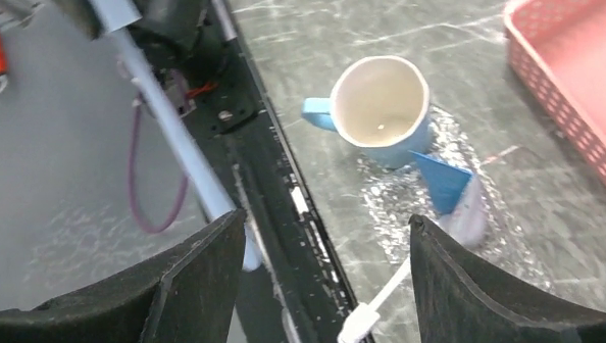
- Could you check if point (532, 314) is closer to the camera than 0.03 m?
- No.
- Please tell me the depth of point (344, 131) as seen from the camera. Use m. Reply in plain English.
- Estimated at 0.370 m.
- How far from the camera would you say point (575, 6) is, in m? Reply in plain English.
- Its depth is about 0.413 m.
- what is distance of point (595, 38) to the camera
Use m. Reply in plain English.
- 0.421 m.
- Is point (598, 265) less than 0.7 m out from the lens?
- Yes.
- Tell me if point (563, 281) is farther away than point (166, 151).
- No.
